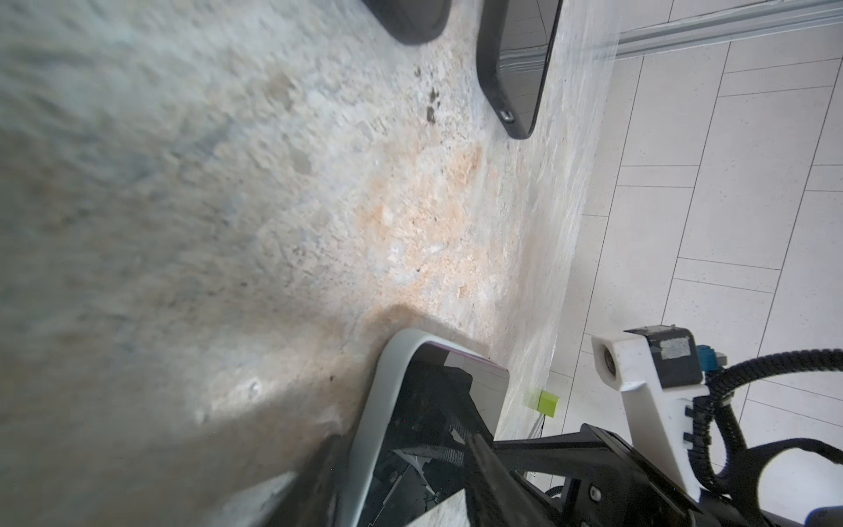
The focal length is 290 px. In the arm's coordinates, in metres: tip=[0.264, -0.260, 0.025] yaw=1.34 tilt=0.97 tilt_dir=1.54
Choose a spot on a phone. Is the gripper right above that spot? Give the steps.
Phone: pixel (519, 24)
Spot straight below the gripper: (387, 442)
Error right in the image ≈ 0.101 m
Error up in the image ≈ 0.142 m
Image right, in the arm's axes = (cos(yaw), sin(yaw)) = (cos(1.34), sin(1.34)) = (0.229, 0.973)
Image up, in the arm's axes = (-sin(yaw), cos(yaw)) = (-0.973, 0.229)
Move = error right * image right + error up * image up = 0.101 * (0.229, 0.973) + 0.142 * (-0.973, 0.229) = (-0.115, 0.131) m
Goal = tip + move = (0.264, -0.260) + (-0.115, 0.131) = (0.149, -0.129) m
Length of the move = sqrt((-0.115)^2 + 0.131^2) = 0.174 m
Lined up (within 0.02 m)? 0.174 >= 0.02, so no
